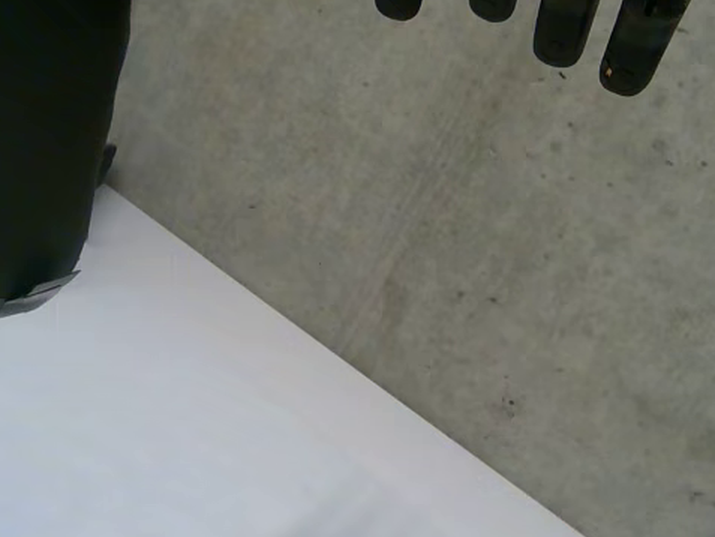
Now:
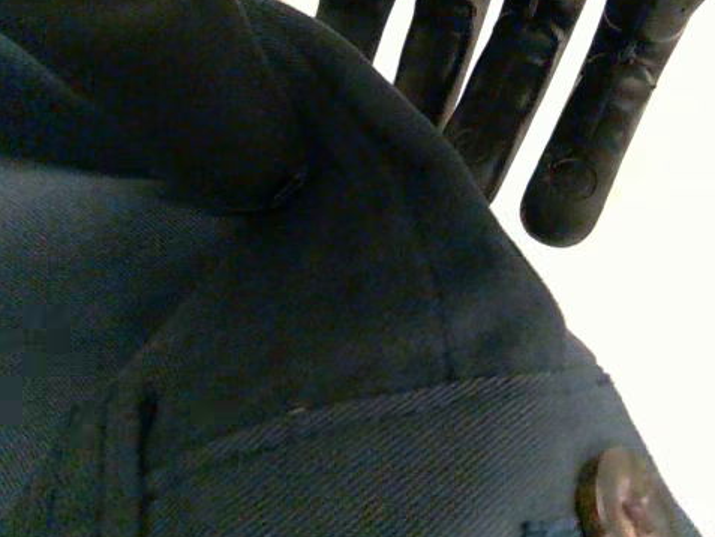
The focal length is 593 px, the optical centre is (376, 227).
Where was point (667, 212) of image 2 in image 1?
[531, 127]
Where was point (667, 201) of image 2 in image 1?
[530, 118]
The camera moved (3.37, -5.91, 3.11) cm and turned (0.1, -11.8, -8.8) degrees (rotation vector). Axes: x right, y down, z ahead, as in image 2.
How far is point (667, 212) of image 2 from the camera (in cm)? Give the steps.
Match in image 1: (531, 127)
Lens distortion: small
With the camera's turn undone = (531, 127) rotated by (-0.1, 11.8, 8.8) degrees = (686, 157)
Disparity in y = 157 - 212 = -55 px
Pixels from centre = 157 - 227 = -70 px
Depth = (focal length · move down - pixels from centre · move ahead) / disparity = (593 · (-5.91) - (-70) · 3.11) / (-55) = (-3504.63 - (-217.7)) / (-55) = -3286.93 / (-55) = 59.8 cm
